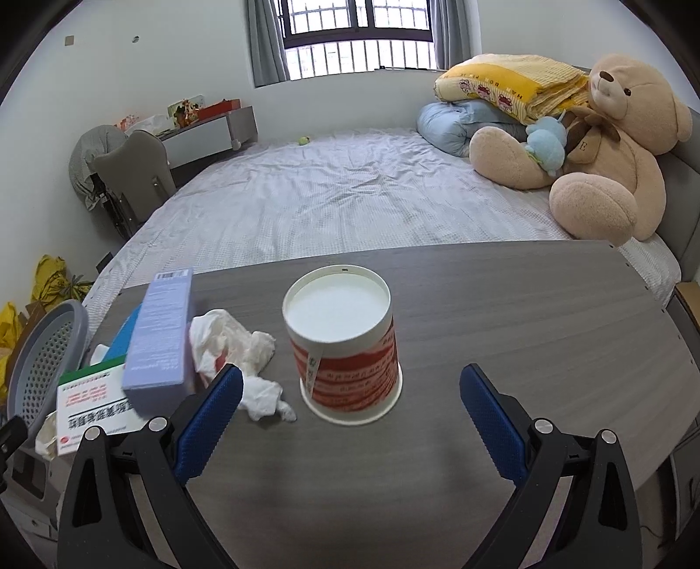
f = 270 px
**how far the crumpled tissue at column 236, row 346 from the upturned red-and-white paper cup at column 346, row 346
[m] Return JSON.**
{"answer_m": 0.105}

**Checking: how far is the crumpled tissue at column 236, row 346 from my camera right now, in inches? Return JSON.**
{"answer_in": 7.1}

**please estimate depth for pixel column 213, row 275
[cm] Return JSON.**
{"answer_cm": 29.4}

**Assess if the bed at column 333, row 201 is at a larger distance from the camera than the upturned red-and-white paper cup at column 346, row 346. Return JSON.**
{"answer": true}

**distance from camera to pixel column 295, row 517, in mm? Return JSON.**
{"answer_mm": 118}

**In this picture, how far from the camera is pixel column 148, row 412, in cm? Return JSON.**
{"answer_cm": 12.1}

